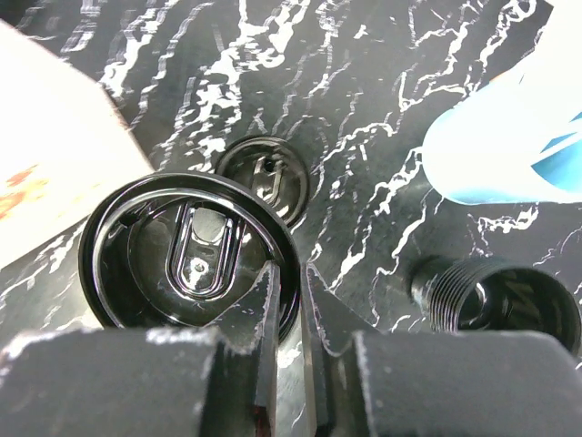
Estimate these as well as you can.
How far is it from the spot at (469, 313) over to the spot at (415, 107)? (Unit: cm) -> Straight-line distance, the spot at (469, 313) to the spot at (415, 107): 21.5 centimetres.
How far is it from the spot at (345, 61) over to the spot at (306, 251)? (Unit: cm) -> Straight-line distance, the spot at (345, 61) to the spot at (306, 251): 20.7 centimetres.
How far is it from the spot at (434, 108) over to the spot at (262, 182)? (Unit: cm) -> Straight-line distance, the spot at (434, 108) to the spot at (262, 182): 20.7 centimetres.
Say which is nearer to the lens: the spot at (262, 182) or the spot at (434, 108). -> Of the spot at (434, 108) and the spot at (262, 182), the one nearer the lens is the spot at (262, 182).
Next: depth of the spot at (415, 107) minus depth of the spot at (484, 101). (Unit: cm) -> The extra depth of the spot at (415, 107) over the spot at (484, 101) is 11.3 centimetres.
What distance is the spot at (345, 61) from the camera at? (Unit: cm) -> Looking through the camera, the spot at (345, 61) is about 37.7 centimetres away.
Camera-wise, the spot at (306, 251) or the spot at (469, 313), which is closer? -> Weighing the spot at (306, 251) against the spot at (469, 313) for camera distance, the nearer is the spot at (469, 313).
